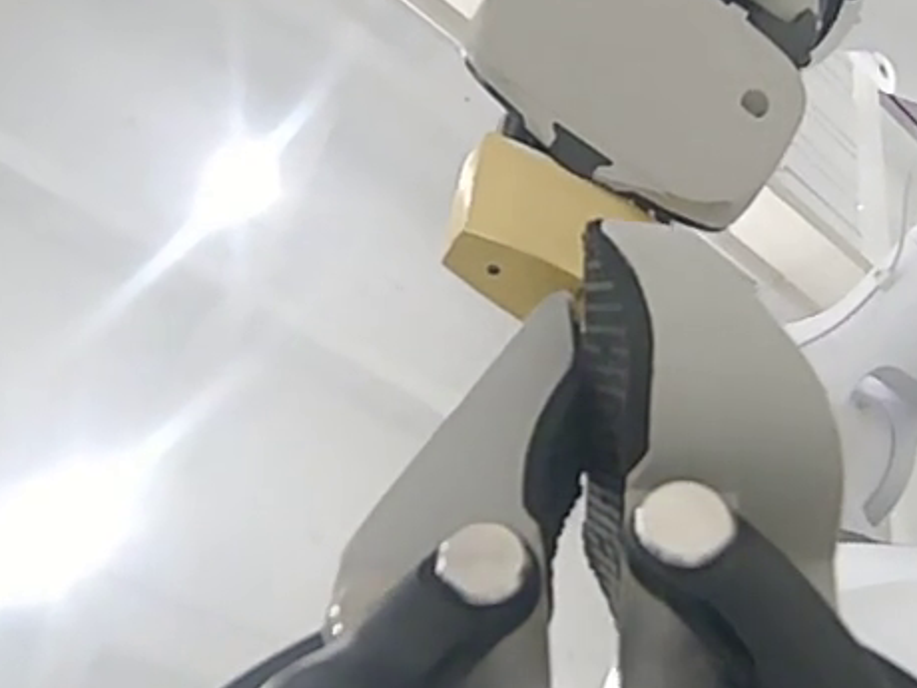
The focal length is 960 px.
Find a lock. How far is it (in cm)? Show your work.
Location: (507, 232)
Opposite edges: (497, 305), (568, 171)
Apparent size = √((568 − 497)² + (305 − 171)²) = 152 px
Physical size ≈ 2.4 cm
Depth = focal length × physical size ÷ apparent size = 960 × 2.4 ÷ 152 = 15.2 cm
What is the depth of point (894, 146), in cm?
567.0
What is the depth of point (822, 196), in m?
5.584
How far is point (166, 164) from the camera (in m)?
4.222
